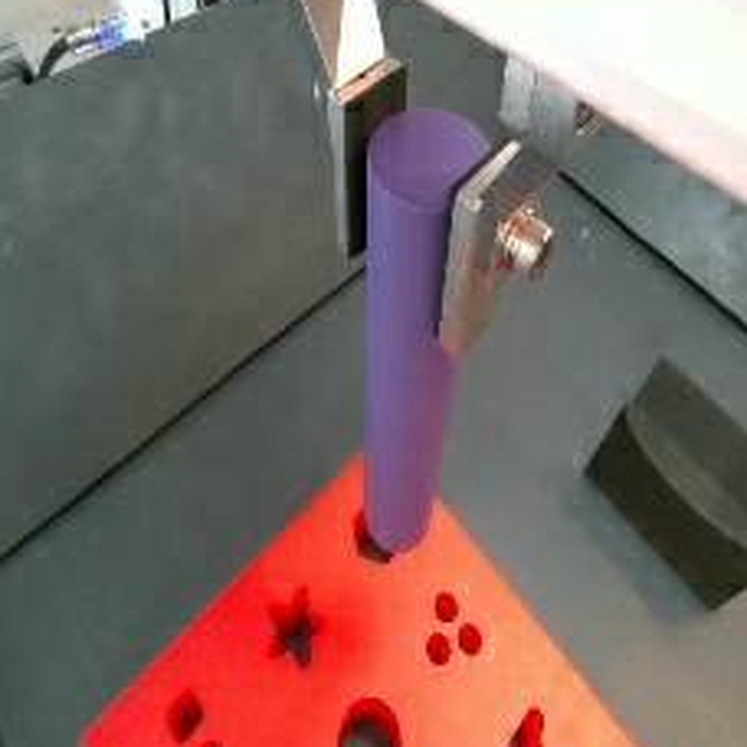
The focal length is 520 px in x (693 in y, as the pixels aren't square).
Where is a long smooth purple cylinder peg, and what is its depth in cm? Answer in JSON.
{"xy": [407, 352], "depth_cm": 16.1}
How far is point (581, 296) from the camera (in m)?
0.52
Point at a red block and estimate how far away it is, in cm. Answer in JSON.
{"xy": [267, 660], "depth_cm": 30.0}
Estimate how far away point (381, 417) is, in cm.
18.8
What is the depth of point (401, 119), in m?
0.14
